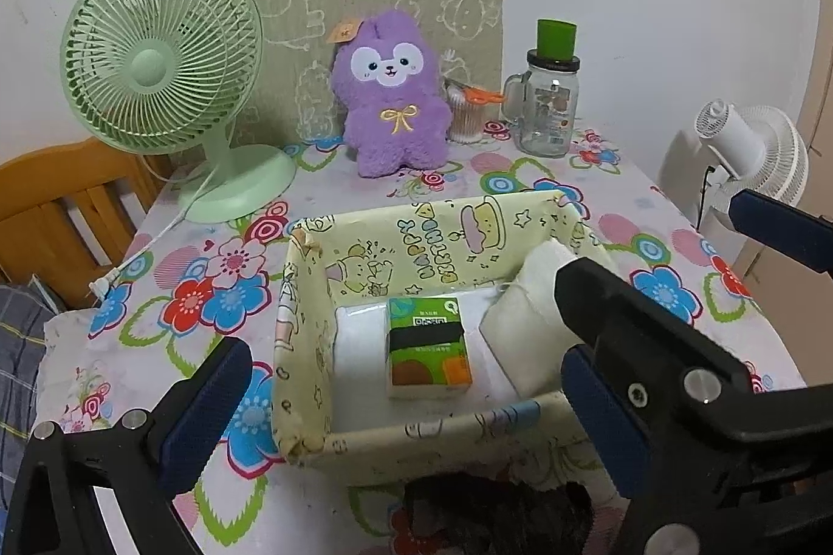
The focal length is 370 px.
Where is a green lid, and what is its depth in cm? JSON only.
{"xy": [557, 40], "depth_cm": 38.9}
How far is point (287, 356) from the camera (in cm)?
16.9
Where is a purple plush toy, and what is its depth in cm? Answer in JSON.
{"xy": [391, 94], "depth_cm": 42.4}
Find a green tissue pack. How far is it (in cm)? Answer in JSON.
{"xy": [428, 346], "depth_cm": 23.9}
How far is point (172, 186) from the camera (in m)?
0.488
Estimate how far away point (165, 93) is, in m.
0.271
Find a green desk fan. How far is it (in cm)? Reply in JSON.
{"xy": [163, 76], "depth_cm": 26.0}
